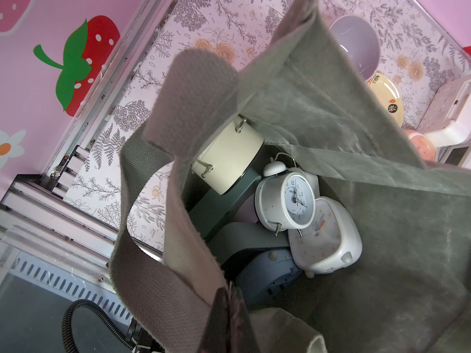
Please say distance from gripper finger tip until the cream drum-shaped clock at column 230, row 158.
About 13.6 centimeters
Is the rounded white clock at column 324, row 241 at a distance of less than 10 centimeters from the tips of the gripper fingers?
No
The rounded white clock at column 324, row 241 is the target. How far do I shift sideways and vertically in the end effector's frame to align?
12.0 centimeters to the right; 8.7 centimeters down
